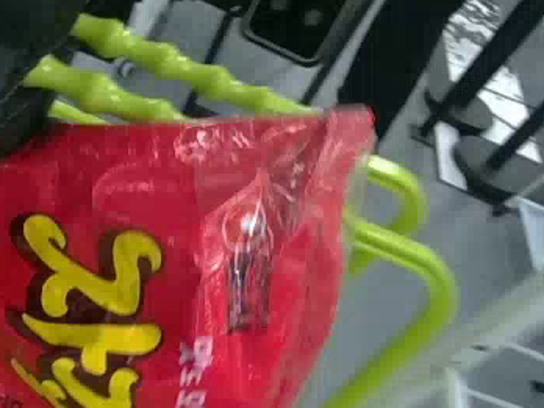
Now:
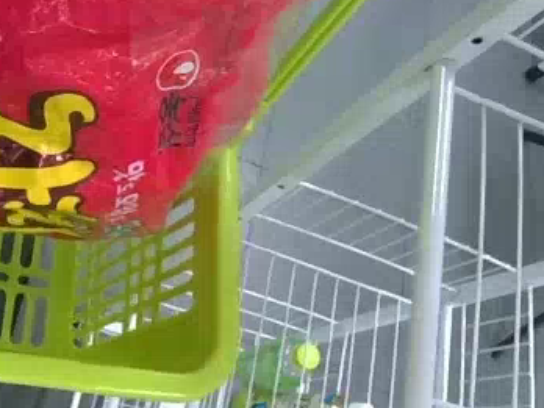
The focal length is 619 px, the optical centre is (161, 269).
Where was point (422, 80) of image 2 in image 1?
[433, 380]
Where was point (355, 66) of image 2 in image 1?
[355, 322]
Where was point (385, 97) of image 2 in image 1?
[398, 392]
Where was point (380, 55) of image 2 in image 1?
[378, 311]
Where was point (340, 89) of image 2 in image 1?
[342, 344]
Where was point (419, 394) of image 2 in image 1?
out of view
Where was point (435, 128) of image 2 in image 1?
out of view
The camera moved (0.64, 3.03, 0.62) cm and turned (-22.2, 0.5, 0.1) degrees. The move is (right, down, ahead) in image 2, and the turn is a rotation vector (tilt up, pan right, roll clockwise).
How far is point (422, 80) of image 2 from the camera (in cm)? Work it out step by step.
In image 1: (433, 380)
Lens distortion: small
Without the rotation = (433, 380) rotated by (22.2, -0.5, -0.1) degrees = (428, 137)
Parallax in y = 137 - 80 = 57 px
Pixels from centre = 137 - 269 = -132 px
Depth = (focal length * move down - pixels from centre * move ahead) / parallax = (619 * 3.03 - (-132) * 0.62) / 57 = (1875.57 - (-81.84)) / 57 = 1957.41 / 57 = 34.3 cm
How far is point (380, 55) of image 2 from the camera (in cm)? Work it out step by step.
In image 1: (378, 311)
Lens distortion: small
Without the rotation = (378, 311) rotated by (22.2, -0.5, -0.1) degrees = (383, 64)
Parallax in y = 64 - 55 = 9 px, too small to triangulate
Estimated depth ~ 167.7 cm
